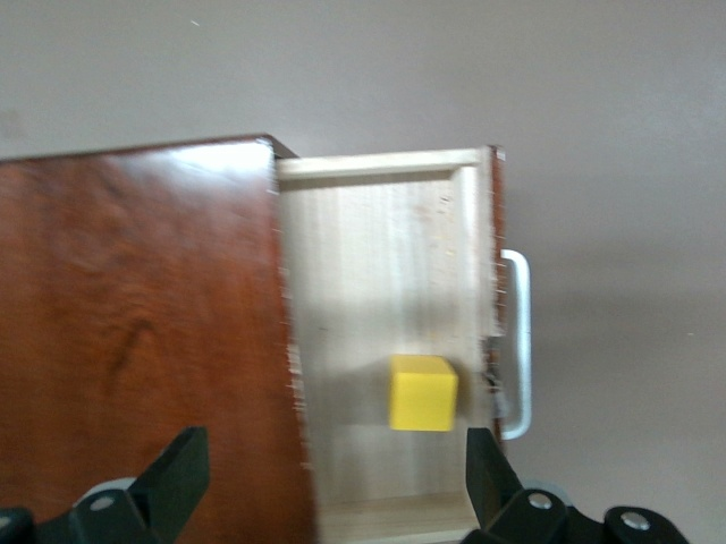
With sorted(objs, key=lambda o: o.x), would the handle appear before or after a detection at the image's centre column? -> after
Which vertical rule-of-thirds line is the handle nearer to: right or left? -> right
